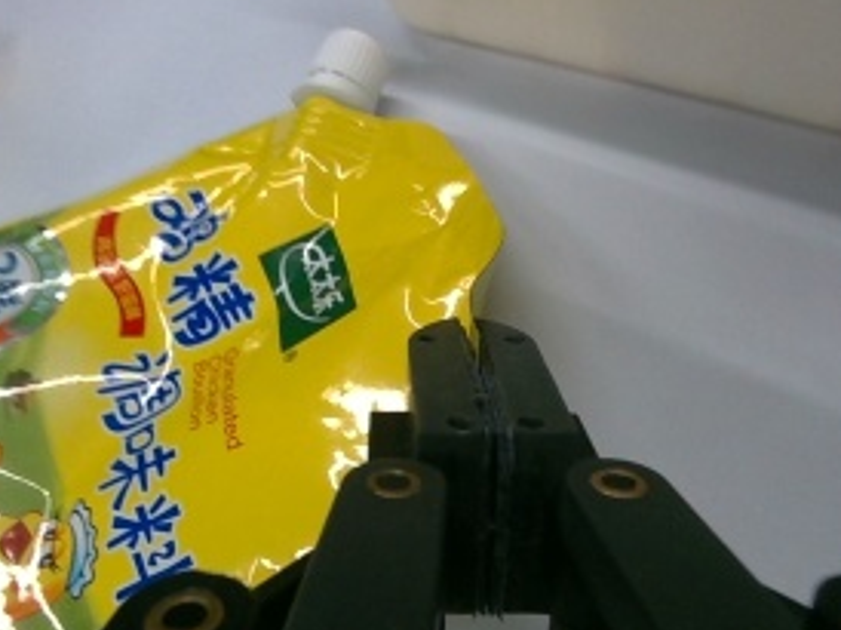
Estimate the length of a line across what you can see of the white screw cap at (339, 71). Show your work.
Physical size ≈ 1.9 cm
Opposite edges: (314, 62), (383, 87)
Size in pixels = √((383 - 314)² + (87 - 62)²) = 73 px
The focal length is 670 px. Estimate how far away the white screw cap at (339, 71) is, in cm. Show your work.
Depth = focal length · physical size / size in pixels = 670 · 1.9 / 73 = 17.4 cm
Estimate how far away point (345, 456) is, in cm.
12.2
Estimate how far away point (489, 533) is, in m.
0.08
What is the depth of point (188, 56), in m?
0.23
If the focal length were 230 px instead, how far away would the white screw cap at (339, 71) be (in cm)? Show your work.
Depth = focal length · physical size / size in pixels = 230 · 1.9 / 73 = 6.0 cm
